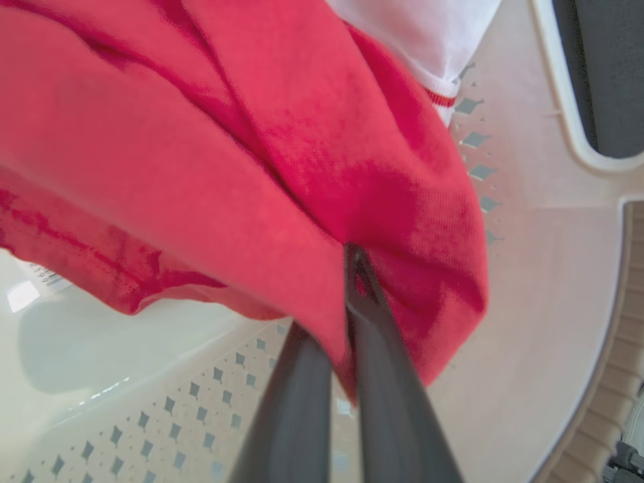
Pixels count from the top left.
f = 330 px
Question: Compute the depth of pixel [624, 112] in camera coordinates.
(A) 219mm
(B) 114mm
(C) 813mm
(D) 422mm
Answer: A

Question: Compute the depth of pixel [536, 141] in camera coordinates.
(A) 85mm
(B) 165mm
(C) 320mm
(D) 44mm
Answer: A

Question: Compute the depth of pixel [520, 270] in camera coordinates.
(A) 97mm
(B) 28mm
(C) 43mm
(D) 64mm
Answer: A

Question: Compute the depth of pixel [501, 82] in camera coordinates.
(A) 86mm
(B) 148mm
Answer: A

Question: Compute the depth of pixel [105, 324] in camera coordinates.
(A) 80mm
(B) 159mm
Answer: B

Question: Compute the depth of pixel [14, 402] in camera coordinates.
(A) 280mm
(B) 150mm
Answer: B

